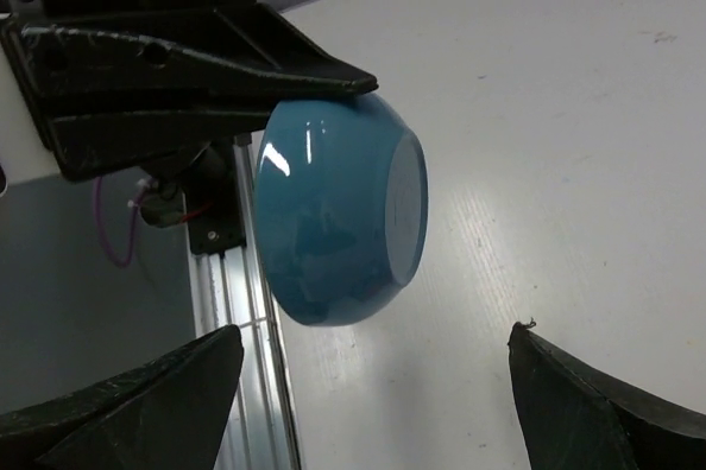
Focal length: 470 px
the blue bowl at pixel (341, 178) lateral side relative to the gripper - left
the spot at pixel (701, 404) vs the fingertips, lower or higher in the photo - lower
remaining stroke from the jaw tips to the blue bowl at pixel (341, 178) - 5.9 centimeters
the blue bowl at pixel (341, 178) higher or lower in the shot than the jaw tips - higher
